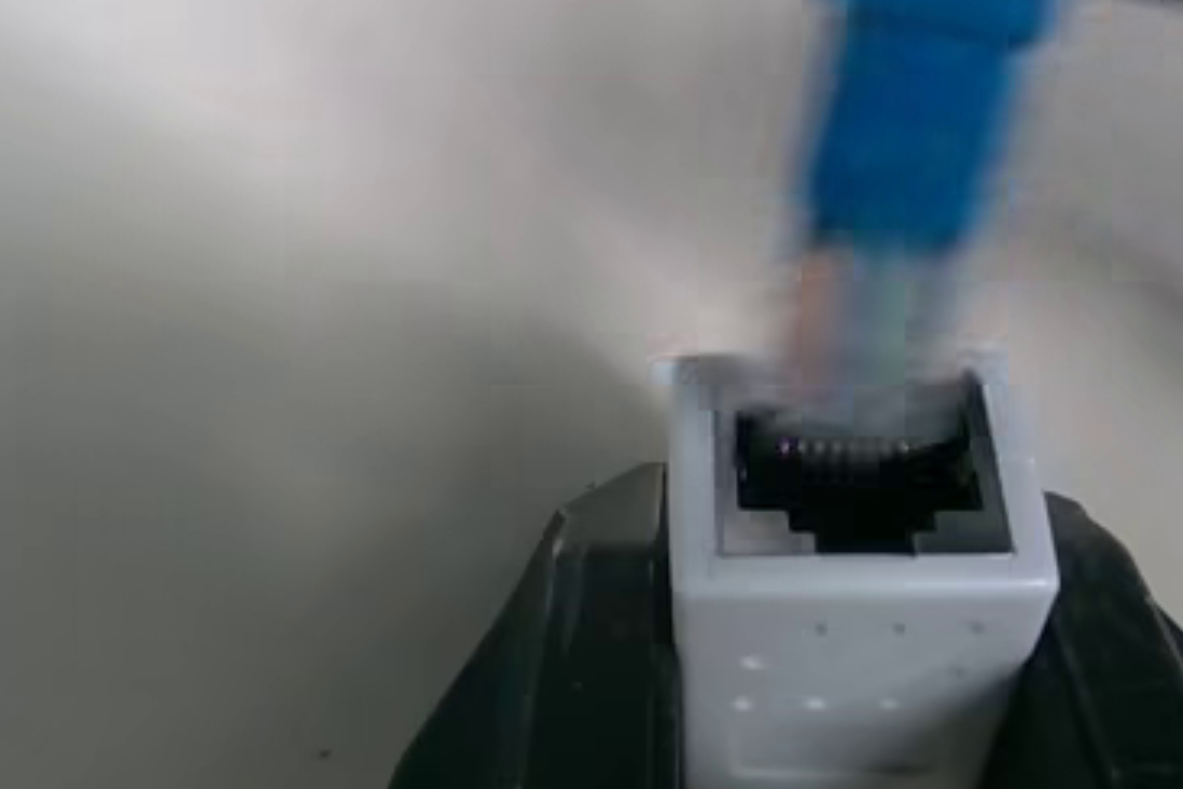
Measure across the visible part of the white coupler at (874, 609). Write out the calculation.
Actual size ≈ 2.1 cm
Endpoints: (674, 612), (1053, 607)
Apparent size = √((1053 − 674)² + (612 − 607)²) = 379 px
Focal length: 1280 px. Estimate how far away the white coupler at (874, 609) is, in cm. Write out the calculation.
Depth = focal length × actual size ÷ apparent size = 1280 × 2.1 ÷ 379 = 7.1 cm
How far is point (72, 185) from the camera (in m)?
0.110
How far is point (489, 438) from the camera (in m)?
0.105
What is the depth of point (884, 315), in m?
0.069
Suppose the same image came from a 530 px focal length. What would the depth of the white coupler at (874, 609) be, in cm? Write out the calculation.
Depth = focal length × actual size ÷ apparent size = 530 × 2.1 ÷ 379 = 2.9 cm
